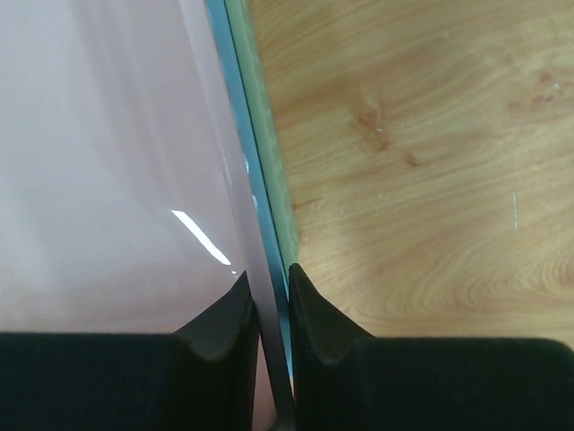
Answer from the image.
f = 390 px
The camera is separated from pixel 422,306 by 25 cm.
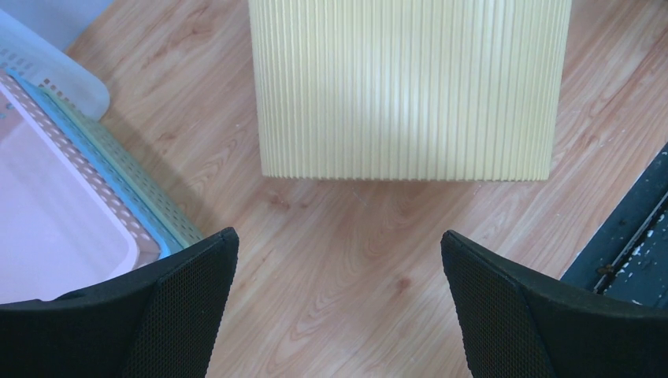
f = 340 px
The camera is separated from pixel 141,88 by 47 cm.
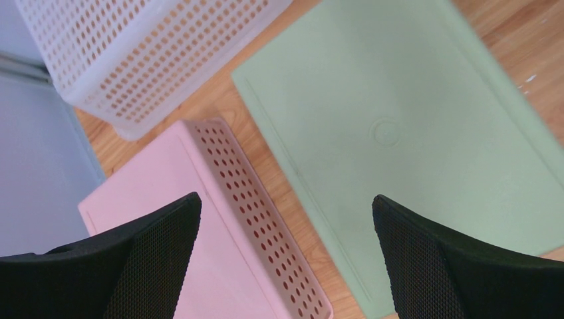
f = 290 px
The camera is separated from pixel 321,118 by 26 cm.
